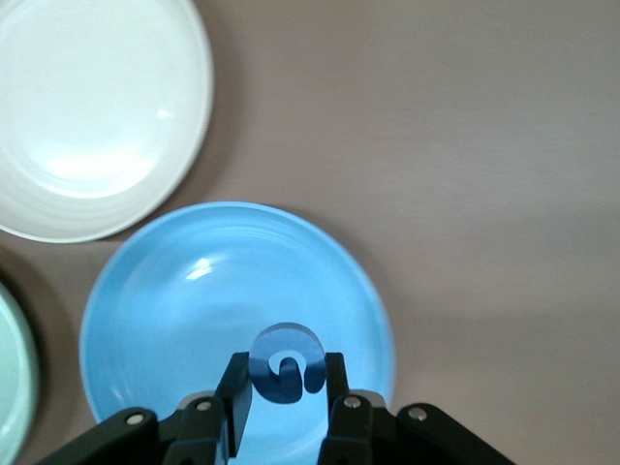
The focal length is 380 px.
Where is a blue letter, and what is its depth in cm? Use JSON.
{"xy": [278, 346], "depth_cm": 14.4}
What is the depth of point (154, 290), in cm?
25.2
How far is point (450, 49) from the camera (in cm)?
25.1
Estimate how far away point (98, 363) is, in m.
0.245
